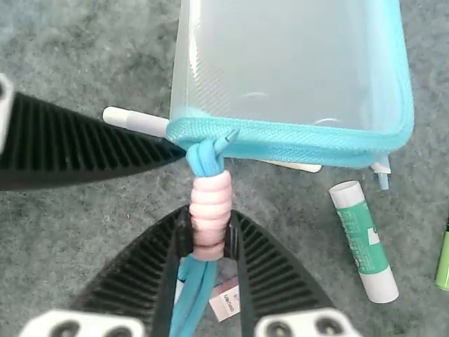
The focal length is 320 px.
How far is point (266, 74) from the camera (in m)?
0.212
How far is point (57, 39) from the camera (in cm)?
19.8
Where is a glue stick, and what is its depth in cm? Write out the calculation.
Position in the image: (362, 238)
Edge pixels: (350, 248), (379, 237)
Size in pixels = √((379 − 350)² + (248 − 237)²) = 31 px
Physical size ≈ 1.9 cm
Distance from the camera = focal length × physical size ÷ size in pixels = 320 × 1.9 ÷ 31 = 19.6 cm
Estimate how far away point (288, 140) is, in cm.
15.3
